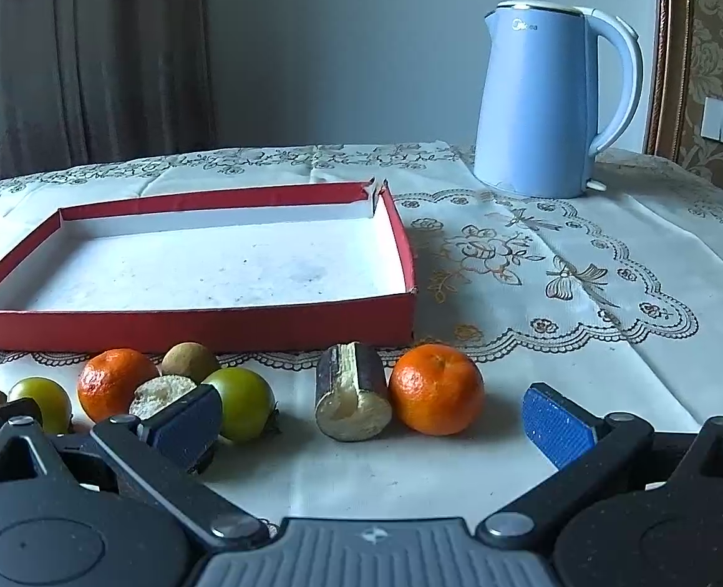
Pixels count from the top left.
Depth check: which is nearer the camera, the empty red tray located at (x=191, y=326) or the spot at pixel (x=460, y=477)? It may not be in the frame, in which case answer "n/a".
the spot at pixel (x=460, y=477)
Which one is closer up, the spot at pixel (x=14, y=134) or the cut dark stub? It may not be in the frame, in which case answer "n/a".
the cut dark stub
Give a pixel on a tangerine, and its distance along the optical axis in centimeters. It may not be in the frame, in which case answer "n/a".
(x=435, y=389), 19.6 cm
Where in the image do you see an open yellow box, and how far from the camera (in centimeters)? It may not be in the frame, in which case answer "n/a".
n/a
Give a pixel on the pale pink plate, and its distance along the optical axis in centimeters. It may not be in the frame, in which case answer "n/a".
n/a
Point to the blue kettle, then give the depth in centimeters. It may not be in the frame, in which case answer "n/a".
(x=540, y=105), 46.5 cm
